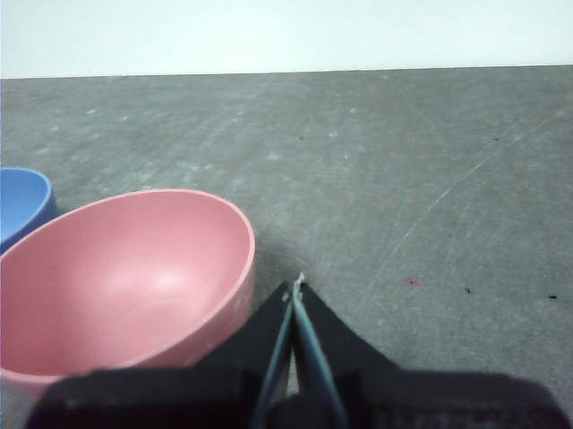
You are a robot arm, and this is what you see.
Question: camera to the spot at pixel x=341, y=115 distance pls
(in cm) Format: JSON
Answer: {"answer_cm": 56.1}

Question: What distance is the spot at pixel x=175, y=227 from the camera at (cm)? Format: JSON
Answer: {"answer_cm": 28.5}

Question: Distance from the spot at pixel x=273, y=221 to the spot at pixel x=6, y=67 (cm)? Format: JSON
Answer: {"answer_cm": 86.4}

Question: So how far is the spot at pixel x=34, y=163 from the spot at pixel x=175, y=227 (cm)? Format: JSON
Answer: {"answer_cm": 34.5}

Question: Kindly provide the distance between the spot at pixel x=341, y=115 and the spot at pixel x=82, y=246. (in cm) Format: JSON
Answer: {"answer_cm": 39.0}

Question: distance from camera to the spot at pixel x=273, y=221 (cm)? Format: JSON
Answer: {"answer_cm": 36.9}

